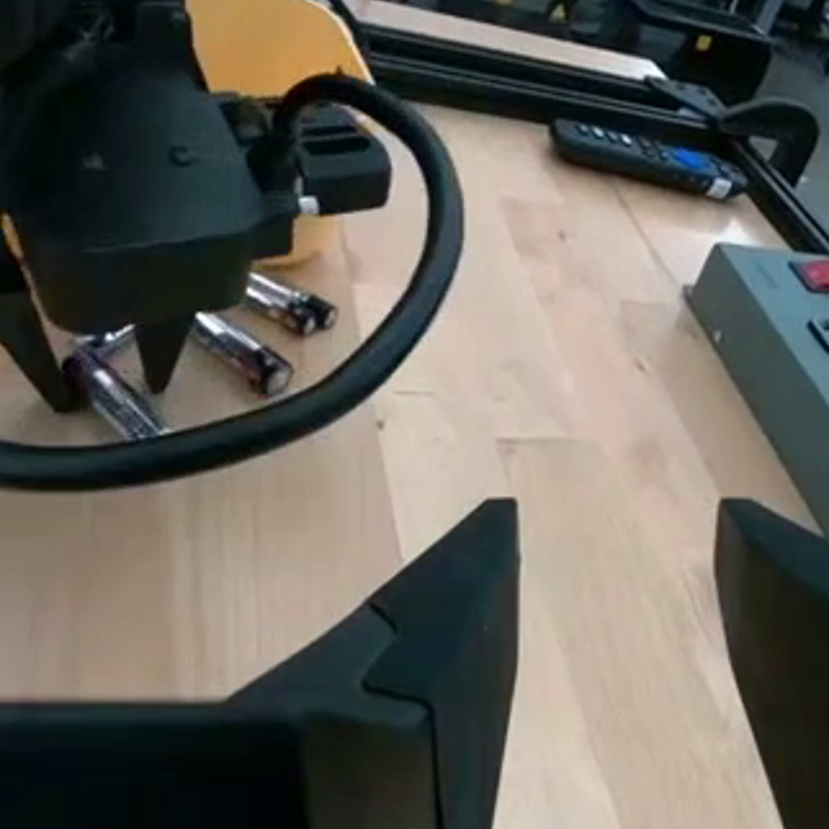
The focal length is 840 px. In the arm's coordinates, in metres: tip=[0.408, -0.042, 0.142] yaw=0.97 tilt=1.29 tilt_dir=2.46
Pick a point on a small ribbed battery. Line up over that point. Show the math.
Small ribbed battery: at (230, 343)
Where the gripper would land: below the picture
Offset right in the picture ≈ -0.098 m
Offset up in the picture ≈ 0.186 m
Picture right, in the arm's axes = (cos(yaw), sin(yaw)) = (cos(0.97), sin(0.97)) = (0.565, 0.825)
Picture up, in the arm's axes = (-sin(yaw), cos(yaw)) = (-0.825, 0.565)
Move = offset right × picture right + offset up × picture up = -0.098 × (0.565, 0.825) + 0.186 × (-0.825, 0.565) = (-0.209, 0.024) m
Goal = tip + move = (0.408, -0.042) + (-0.209, 0.024) = (0.199, -0.018) m
Length of the move = √((-0.209)² + 0.024²) = 0.210 m
Lined up before moving (within 0.02 m)? 0.210 ≥ 0.02, so no
